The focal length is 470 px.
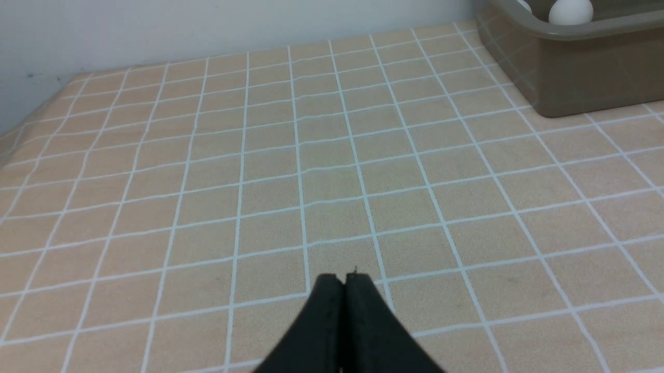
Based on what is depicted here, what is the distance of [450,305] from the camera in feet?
0.881

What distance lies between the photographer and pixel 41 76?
0.555m

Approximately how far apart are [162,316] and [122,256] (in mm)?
66

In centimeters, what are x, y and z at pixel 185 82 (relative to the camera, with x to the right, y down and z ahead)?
(-16.1, -12.0, 51.0)

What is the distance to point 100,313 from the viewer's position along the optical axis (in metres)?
0.293

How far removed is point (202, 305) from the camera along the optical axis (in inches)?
11.37

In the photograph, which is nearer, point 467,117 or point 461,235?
point 461,235

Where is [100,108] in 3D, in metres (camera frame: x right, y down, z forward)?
(-0.243, -0.088, 0.489)

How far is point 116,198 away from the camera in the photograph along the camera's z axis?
0.375 meters

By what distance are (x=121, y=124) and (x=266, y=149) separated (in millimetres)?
163

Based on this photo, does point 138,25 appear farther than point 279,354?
Yes

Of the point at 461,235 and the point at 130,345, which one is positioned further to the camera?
the point at 461,235

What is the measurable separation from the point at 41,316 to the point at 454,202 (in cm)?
28.0

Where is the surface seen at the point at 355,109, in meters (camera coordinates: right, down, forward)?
(0.020, -0.077, 0.434)

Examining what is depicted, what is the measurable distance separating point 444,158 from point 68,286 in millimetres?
283

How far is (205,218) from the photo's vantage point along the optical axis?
1.140 feet

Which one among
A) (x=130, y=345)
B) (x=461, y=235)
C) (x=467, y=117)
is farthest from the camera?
(x=467, y=117)

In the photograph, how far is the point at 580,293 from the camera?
10.43 inches

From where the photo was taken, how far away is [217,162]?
0.396 metres

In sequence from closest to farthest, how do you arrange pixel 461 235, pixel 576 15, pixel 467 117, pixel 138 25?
1. pixel 461 235
2. pixel 467 117
3. pixel 576 15
4. pixel 138 25

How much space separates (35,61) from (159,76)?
15.0 cm

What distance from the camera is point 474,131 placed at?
1.267 ft

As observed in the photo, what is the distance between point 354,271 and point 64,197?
9.98 inches
